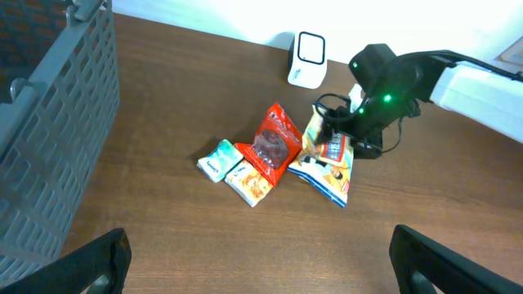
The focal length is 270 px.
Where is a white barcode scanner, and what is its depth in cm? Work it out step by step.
Pixel: (307, 60)
Edge pixels: (306, 87), (308, 32)
Apparent size = √((308 - 306)² + (87 - 32)²) = 55 px
Real size ≈ 13.6 cm
Depth = focal length × real size / apparent size = 270 × 13.6 / 55 = 66.8 cm
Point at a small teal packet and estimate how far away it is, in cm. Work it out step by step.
Pixel: (218, 162)
Edge pixels: (205, 174), (234, 146)
Apparent size = √((234 - 205)² + (174 - 146)²) = 40 px
Real size ≈ 7.6 cm
Depth = focal length × real size / apparent size = 270 × 7.6 / 40 = 51.3 cm
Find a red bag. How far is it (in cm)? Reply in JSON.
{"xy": [274, 148], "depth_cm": 52.8}
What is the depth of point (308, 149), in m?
0.512
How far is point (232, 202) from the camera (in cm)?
49.0
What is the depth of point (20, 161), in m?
0.226
